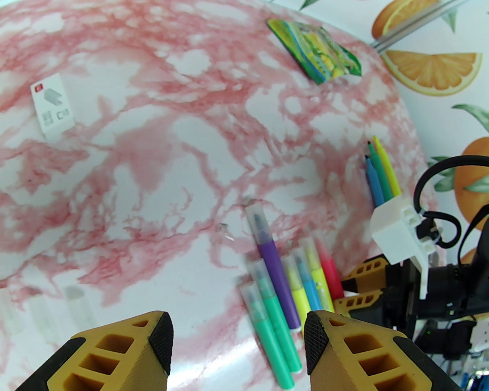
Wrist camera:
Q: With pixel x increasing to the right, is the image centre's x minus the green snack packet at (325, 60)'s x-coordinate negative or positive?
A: negative
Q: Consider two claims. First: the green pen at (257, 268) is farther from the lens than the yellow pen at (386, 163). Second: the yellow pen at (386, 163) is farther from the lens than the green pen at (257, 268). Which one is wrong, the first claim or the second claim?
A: the first claim
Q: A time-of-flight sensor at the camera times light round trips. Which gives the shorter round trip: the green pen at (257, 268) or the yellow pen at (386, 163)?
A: the green pen
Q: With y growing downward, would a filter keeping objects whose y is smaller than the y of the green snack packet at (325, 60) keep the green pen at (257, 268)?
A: no
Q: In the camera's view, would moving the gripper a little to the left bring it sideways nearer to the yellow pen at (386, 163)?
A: no
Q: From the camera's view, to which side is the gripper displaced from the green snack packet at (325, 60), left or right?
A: left
